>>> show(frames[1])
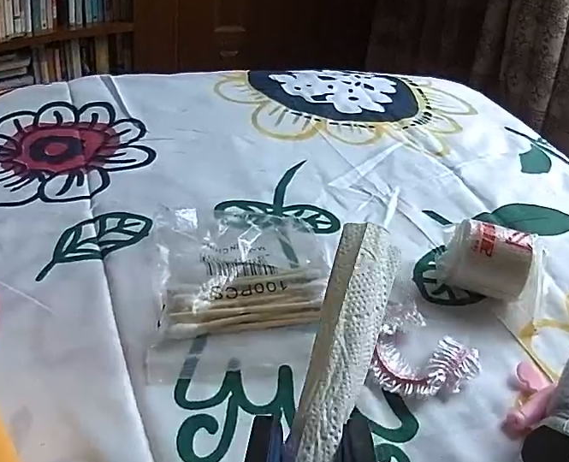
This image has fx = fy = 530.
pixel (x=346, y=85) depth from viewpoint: 0.483 m
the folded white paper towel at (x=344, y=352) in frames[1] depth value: 0.126 m
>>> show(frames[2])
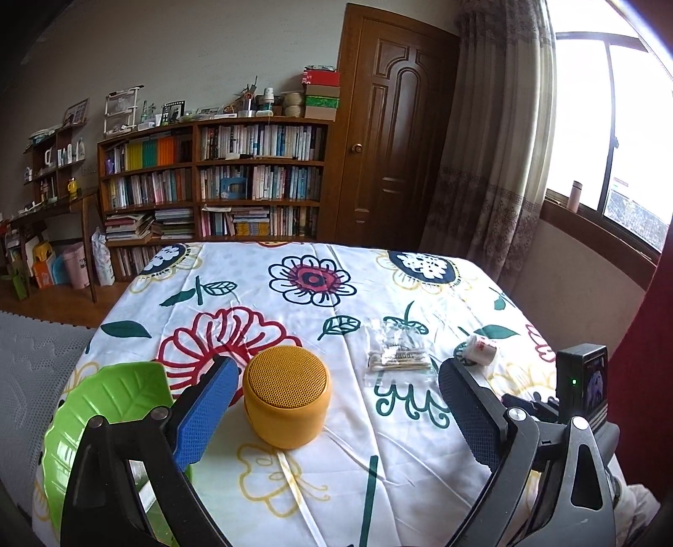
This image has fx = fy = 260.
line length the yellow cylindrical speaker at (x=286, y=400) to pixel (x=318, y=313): 0.211 m
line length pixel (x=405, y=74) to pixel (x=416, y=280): 1.707 m
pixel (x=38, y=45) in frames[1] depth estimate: 1.344 m
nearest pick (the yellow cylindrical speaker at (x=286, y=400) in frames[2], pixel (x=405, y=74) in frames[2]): the yellow cylindrical speaker at (x=286, y=400) in frames[2]
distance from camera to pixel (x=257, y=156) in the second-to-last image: 0.361 m
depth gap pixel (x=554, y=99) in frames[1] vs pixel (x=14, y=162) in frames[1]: 0.861 m
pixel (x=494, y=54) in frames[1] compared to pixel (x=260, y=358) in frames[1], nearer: pixel (x=260, y=358) in frames[1]
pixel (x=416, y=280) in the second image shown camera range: 0.493 m
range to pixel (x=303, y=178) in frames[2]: 1.486 m
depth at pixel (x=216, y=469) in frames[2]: 0.170 m
